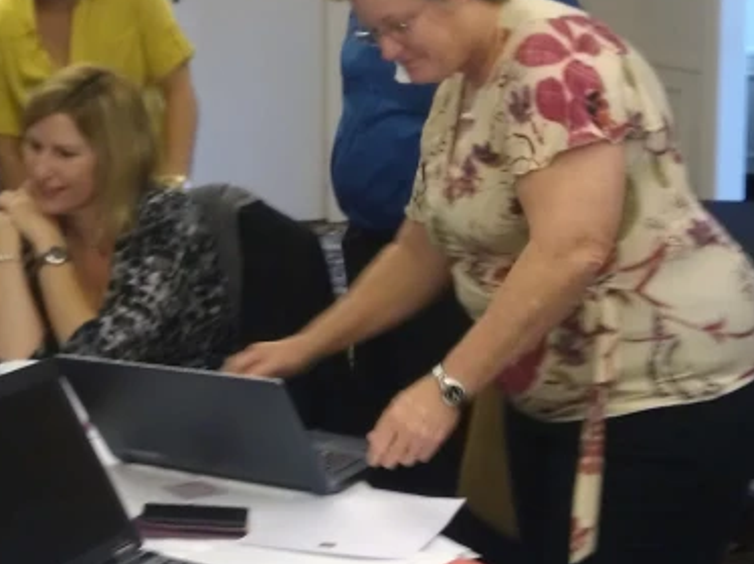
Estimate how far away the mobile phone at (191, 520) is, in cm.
167.6
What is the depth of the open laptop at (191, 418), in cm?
174.3
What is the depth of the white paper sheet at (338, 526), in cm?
166.7
